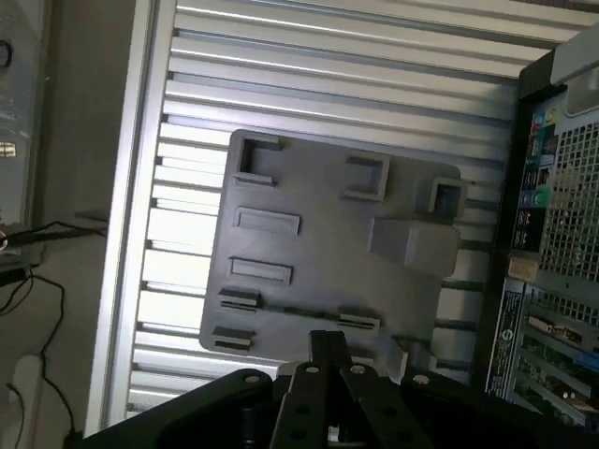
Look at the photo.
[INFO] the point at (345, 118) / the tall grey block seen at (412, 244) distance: 18cm.
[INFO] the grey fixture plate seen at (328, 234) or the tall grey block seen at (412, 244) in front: The tall grey block.
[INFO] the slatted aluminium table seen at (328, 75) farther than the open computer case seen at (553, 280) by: 7cm.
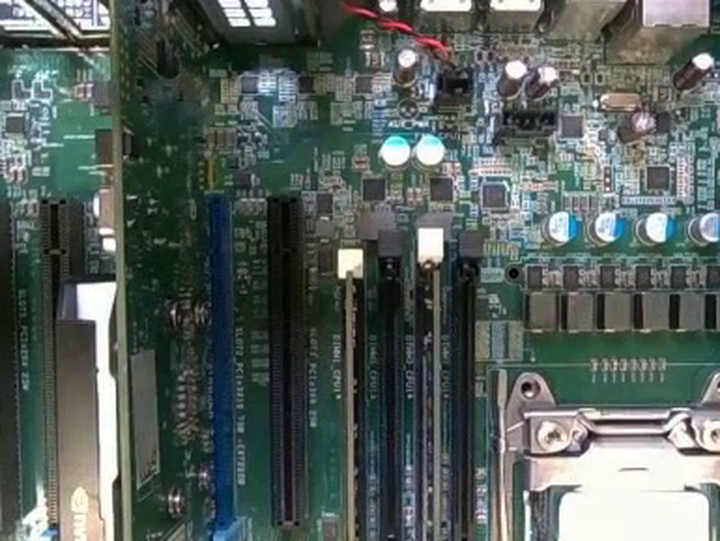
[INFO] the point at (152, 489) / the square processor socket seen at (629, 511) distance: 13cm.
